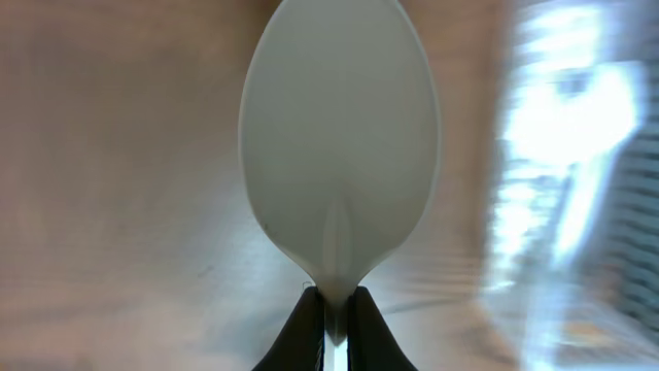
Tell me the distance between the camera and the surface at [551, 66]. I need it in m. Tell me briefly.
About 0.250 metres.
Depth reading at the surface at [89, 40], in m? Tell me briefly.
The surface at [89, 40] sits about 0.212 metres away.
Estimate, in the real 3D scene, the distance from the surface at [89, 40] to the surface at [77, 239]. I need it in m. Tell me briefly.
That's roughly 0.136 metres.
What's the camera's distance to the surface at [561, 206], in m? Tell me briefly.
It's roughly 0.275 metres from the lens.
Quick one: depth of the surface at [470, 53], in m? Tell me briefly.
The surface at [470, 53] sits about 0.242 metres away.
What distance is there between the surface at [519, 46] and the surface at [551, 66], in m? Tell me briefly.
I get 0.030 metres.
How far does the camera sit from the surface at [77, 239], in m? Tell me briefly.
Around 0.236 metres.
